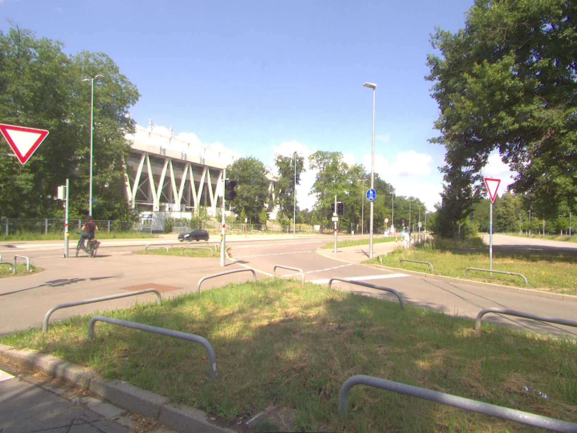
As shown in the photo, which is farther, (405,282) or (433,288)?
(405,282)

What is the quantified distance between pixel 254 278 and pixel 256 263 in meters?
4.73

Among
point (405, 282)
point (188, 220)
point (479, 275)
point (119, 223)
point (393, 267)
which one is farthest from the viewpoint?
point (188, 220)

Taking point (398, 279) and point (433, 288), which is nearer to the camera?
point (433, 288)

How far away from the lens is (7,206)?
3770 centimetres

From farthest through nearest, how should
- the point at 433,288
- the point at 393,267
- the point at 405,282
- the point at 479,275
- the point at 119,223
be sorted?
the point at 119,223, the point at 393,267, the point at 479,275, the point at 405,282, the point at 433,288

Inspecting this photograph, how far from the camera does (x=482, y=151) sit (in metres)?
17.5

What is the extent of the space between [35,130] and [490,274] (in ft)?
43.1

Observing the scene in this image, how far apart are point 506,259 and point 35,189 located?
46411mm

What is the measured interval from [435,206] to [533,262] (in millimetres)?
20511

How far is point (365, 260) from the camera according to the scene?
17142mm

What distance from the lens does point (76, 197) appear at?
43.4 metres

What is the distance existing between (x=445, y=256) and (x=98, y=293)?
16232 millimetres

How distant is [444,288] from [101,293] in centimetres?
838

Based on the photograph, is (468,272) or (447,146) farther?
(447,146)

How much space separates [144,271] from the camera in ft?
36.7

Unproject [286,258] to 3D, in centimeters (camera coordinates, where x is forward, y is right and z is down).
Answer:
(1786, -10, 205)

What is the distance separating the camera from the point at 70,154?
43.8m

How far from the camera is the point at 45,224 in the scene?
133 ft

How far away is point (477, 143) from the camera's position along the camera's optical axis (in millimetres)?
18114

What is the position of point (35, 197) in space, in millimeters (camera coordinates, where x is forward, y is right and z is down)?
(39866, -27934, -2032)

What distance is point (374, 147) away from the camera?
18.1 m

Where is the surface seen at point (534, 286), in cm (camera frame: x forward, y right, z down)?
(929, 658, 181)
